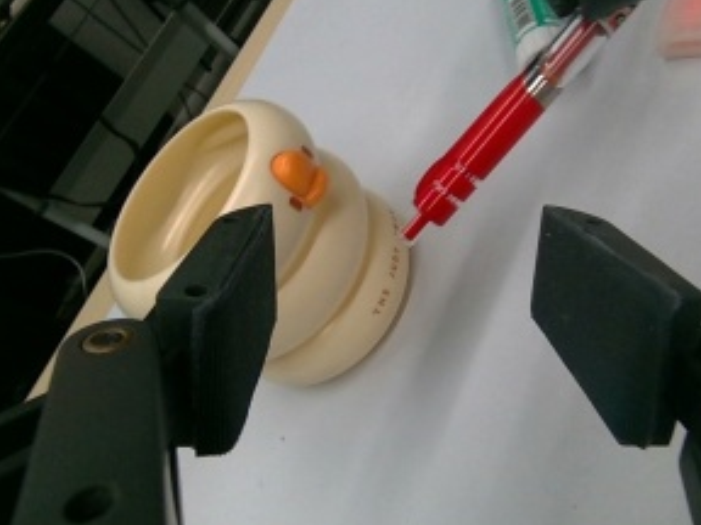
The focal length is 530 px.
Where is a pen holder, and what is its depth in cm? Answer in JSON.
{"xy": [327, 212], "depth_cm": 20.1}
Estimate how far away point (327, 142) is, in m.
0.338
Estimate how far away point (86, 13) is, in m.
1.625
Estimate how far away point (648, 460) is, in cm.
15.8
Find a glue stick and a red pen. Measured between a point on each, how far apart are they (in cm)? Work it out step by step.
Glue stick: pixel (531, 18), depth ≈ 24.6 cm
Red pen: pixel (463, 166), depth ≈ 14.5 cm
Difference across the image ≈ 9.7 cm
Depth difference = 24.6 - 14.5 = 10.1 cm
Straight-line distance = sqrt(difference across the image^2 + depth difference^2) = sqrt(9.7^2 + 10.1^2) = 14.0 cm
